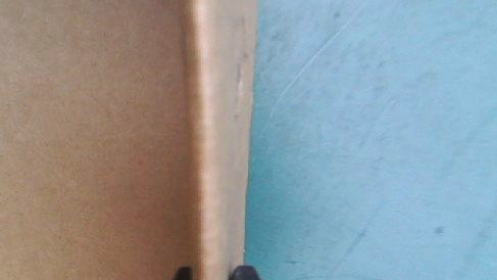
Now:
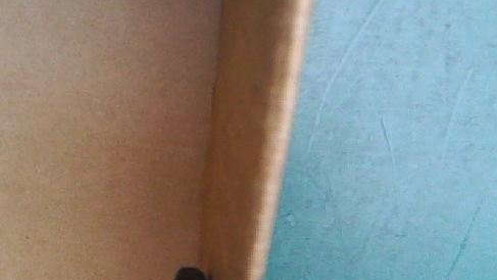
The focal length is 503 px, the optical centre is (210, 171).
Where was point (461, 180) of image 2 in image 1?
[370, 183]
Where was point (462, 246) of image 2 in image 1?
[361, 235]
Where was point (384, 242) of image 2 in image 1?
[302, 219]
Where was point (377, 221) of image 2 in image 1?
[300, 201]
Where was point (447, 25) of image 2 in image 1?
[381, 63]
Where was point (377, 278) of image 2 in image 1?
[292, 245]
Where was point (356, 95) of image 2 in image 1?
[303, 101]
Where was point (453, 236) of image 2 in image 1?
[356, 226]
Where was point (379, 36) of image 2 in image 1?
[328, 61]
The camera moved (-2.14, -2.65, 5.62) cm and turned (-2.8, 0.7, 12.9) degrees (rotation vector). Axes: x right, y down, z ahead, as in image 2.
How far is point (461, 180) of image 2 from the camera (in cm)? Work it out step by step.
Match in image 1: (370, 183)
Lens distortion: small
Without the rotation = (370, 183) rotated by (2.8, -0.7, -12.9) degrees = (359, 123)
Shift in x = 359 − 461 = -102 px
Pixels from centre = 359 − 210 = 149 px
Depth = (focal length × move right − pixels from centre × move ahead) ÷ shift = (503 × (-2.14) − 149 × 5.62) ÷ (-102) = (-1076.42 − 837.38) ÷ (-102) = -1913.8 ÷ (-102) = 18.8 cm
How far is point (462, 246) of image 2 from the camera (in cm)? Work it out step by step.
Match in image 1: (361, 235)
Lens distortion: small
Without the rotation = (361, 235) rotated by (2.8, -0.7, -12.9) degrees = (362, 176)
Shift in x = 362 − 462 = -100 px
Pixels from centre = 362 − 210 = 152 px
Depth = (focal length × move right − pixels from centre × move ahead) ÷ shift = (503 × (-2.14) − 152 × 5.62) ÷ (-100) = (-1076.42 − 854.24) ÷ (-100) = -1930.66 ÷ (-100) = 19.3 cm
